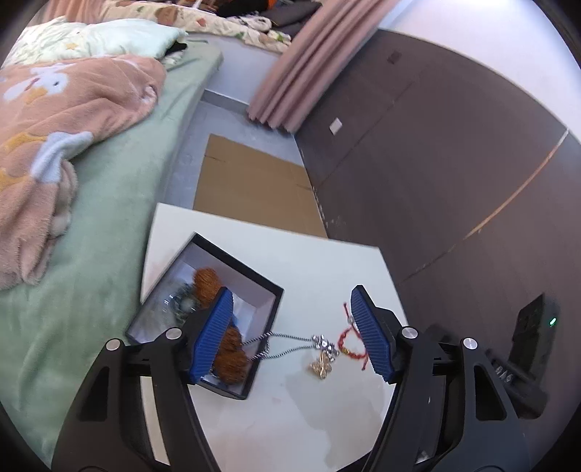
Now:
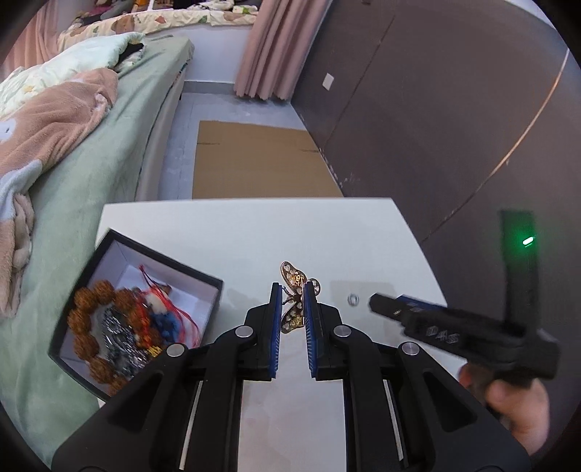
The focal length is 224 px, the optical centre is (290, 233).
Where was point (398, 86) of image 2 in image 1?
[399, 148]
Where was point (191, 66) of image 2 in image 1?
[214, 77]
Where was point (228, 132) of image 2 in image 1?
[234, 152]
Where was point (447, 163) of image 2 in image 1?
[427, 224]
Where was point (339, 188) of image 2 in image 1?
[324, 227]
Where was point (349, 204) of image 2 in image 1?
[345, 247]
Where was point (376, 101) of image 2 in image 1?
[375, 156]
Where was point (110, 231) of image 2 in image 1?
[195, 234]
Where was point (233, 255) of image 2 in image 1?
[268, 272]
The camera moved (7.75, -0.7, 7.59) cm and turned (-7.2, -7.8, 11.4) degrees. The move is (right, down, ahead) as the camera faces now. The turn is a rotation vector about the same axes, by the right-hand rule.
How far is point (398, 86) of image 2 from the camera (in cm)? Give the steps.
Match in image 1: (399, 148)
Lens distortion: too large to triangulate
Estimated depth ≈ 67.8 cm
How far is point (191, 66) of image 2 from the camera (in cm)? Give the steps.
Match in image 1: (214, 77)
Lens distortion: too large to triangulate
Estimated depth ≈ 111.3 cm
